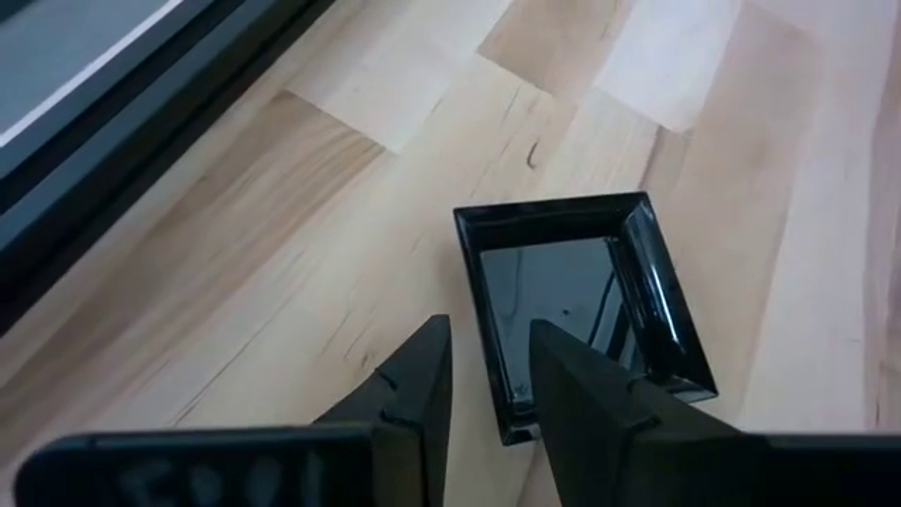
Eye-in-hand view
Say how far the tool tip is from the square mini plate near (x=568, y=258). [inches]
~1.7 in
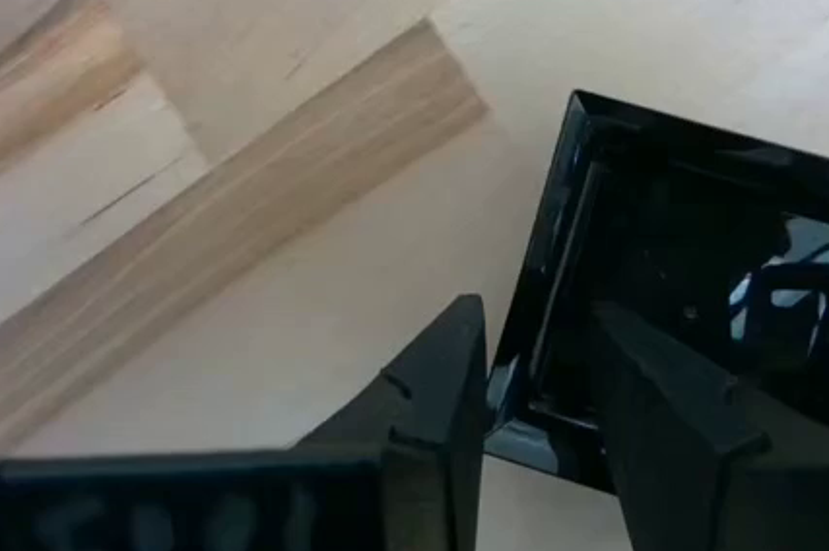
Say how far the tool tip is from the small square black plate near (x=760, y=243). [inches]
~1.6 in
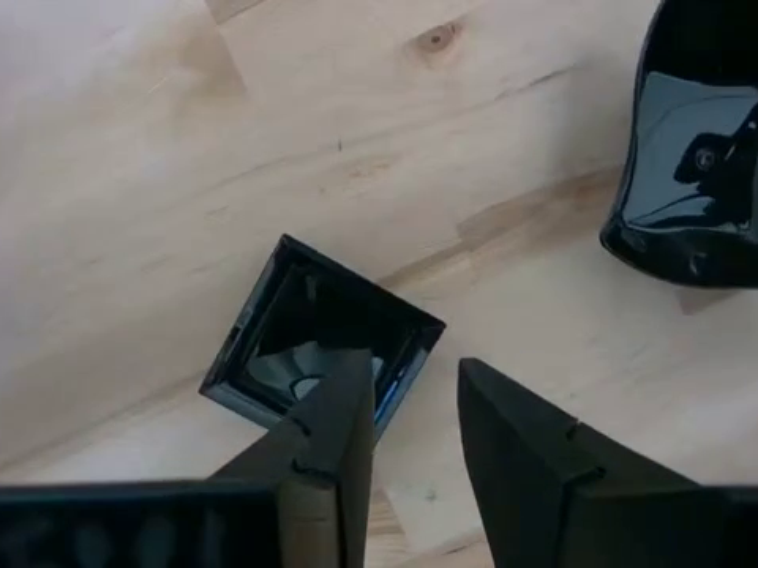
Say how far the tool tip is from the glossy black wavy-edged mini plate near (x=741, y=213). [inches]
~5.5 in
